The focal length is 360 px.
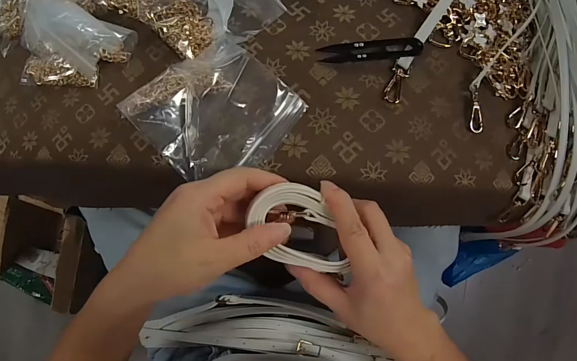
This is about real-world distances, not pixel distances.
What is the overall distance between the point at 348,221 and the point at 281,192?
5.2 cm

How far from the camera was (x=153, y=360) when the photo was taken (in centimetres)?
45.5

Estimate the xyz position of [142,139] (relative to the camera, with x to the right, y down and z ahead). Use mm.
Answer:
(-136, -39, 312)

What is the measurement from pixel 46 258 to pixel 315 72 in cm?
105.9

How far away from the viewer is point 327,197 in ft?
0.820

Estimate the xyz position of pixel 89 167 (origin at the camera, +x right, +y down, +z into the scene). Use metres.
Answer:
(-0.195, -0.013, 0.311)

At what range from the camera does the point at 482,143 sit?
12.31 inches

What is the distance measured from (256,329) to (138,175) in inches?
8.66

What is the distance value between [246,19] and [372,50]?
0.128m

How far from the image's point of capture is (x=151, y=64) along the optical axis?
0.326 metres

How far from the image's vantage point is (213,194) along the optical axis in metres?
0.230

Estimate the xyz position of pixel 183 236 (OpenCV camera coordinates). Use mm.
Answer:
(-66, 36, 215)

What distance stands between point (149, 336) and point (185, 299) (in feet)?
0.273

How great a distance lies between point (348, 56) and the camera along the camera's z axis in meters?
0.324

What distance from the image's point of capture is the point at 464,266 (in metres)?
0.994

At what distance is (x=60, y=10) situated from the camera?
0.979 feet

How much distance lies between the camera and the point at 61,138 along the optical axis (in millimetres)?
311
